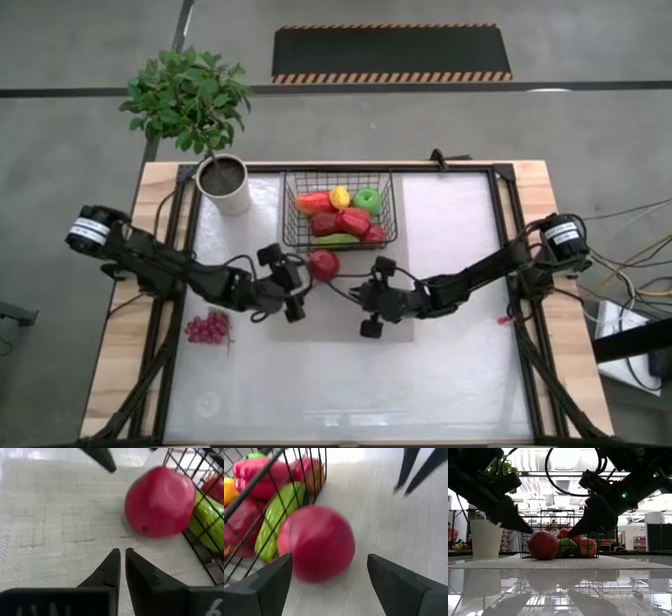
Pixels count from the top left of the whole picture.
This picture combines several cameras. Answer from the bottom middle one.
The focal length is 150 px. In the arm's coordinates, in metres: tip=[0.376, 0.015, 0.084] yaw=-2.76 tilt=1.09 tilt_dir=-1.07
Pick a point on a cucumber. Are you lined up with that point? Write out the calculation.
Cucumber: pixel (274, 518)
Spot straight below the gripper: (341, 596)
Gap right in the picture ≈ -0.072 m
Gap up in the picture ≈ 0.085 m
Picture right, in the arm's axes = (cos(yaw), sin(yaw)) = (cos(-2.76), sin(-2.76)) = (-0.928, -0.372)
Picture up, in the arm's axes = (-sin(yaw), cos(yaw)) = (0.372, -0.928)
Move = gap right × picture right + gap up × picture up = -0.072 × (-0.928, -0.372) + 0.085 × (0.372, -0.928) = (0.098, -0.052) m
Target = tip + move = (0.376, 0.015) + (0.098, -0.052) = (0.474, -0.037) m
Length of the move = √(0.098² + (-0.052)²) = 0.111 m
Lined up (within 0.02 m)? 0.111 ≥ 0.02, so no
